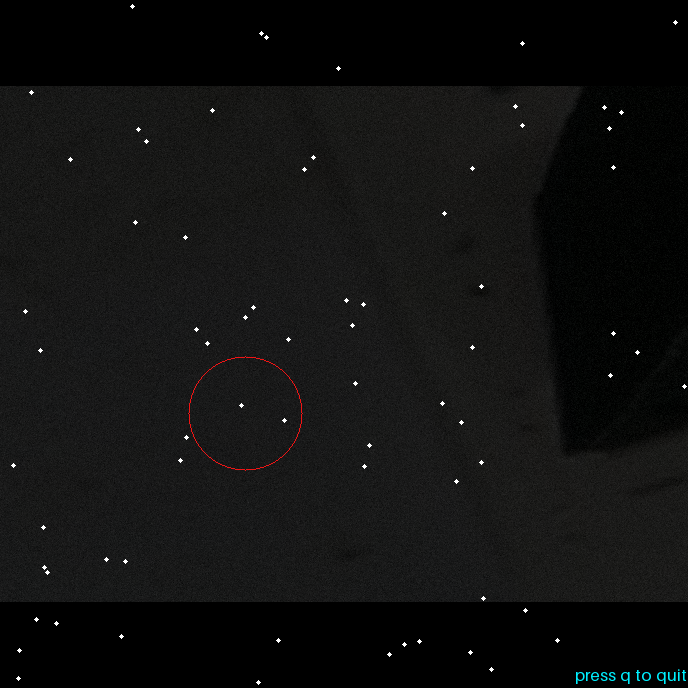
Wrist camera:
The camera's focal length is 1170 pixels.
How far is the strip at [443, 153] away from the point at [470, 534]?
I'd say 15 cm.
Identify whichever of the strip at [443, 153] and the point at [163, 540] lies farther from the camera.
The point at [163, 540] is farther.
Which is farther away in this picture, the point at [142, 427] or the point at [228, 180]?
I think the point at [142, 427].
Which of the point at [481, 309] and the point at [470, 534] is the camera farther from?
The point at [470, 534] is further away.
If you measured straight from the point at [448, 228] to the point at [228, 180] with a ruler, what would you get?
~5 cm
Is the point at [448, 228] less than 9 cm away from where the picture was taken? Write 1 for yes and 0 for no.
0
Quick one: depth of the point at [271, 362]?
That's 27 cm.
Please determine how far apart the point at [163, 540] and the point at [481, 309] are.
Approximately 13 cm.
